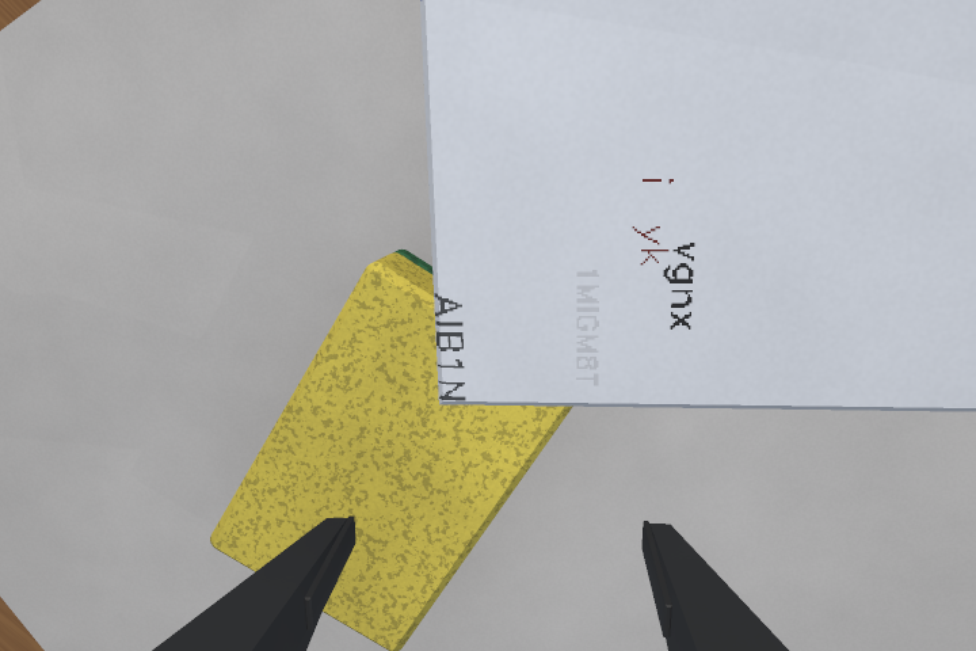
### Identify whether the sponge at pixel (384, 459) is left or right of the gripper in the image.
left

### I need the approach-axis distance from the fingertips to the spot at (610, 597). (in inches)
1 inch

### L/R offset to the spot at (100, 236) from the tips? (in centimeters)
left: 11 centimeters

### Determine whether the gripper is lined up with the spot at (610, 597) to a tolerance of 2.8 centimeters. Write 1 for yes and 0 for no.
0

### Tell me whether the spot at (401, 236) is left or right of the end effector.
left

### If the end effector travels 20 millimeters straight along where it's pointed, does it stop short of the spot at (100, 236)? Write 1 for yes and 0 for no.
1

